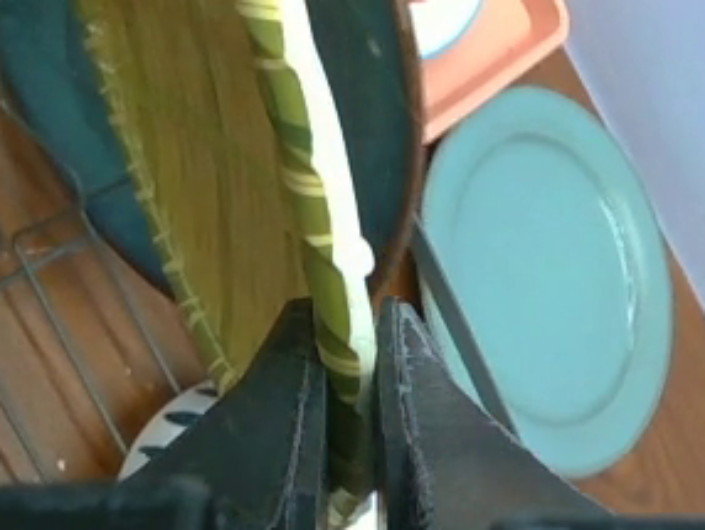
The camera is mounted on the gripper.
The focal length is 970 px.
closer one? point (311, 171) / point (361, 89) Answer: point (311, 171)
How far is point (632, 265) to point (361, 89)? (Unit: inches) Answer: ~16.3 inches
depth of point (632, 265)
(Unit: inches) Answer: The depth is 23.8 inches.
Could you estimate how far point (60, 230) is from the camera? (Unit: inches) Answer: It's about 15.0 inches away.
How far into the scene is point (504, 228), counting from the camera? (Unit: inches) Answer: Roughly 21.2 inches.
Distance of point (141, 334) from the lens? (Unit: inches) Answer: It's 15.7 inches away.
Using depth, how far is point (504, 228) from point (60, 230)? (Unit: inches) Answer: My estimate is 10.0 inches.
